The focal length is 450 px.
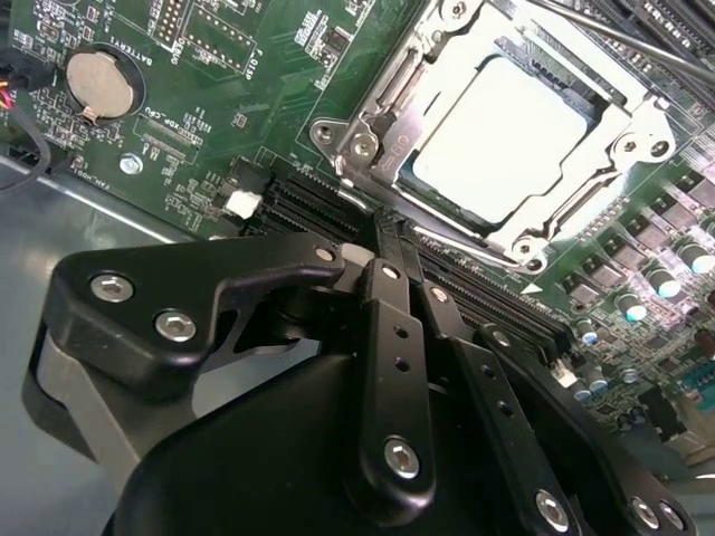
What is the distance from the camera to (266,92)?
139 mm

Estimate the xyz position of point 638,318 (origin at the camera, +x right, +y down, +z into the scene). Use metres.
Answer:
(0.112, 0.021, 0.174)

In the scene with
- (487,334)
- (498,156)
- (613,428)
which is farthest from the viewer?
(613,428)

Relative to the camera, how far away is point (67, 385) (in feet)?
0.229

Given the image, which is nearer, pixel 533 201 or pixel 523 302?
pixel 533 201

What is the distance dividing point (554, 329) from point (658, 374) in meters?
0.064

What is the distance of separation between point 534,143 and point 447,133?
27mm

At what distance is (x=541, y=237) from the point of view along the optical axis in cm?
15.8

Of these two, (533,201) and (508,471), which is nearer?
(508,471)

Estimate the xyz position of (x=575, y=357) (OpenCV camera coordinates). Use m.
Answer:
(0.089, 0.037, 0.178)

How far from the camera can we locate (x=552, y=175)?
144mm

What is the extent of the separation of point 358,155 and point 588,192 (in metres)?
0.079

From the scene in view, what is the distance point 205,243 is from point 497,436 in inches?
2.62

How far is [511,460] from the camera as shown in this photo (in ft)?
0.230

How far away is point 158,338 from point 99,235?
0.348ft

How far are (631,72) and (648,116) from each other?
0.050ft

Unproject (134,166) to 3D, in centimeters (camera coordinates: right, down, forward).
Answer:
(-7.8, -3.5, 15.5)

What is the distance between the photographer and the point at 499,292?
177 millimetres

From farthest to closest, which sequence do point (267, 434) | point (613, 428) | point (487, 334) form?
1. point (613, 428)
2. point (487, 334)
3. point (267, 434)

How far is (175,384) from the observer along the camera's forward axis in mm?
68

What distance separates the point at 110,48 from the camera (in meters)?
0.132

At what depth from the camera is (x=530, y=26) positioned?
122mm

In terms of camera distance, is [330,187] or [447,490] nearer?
[447,490]
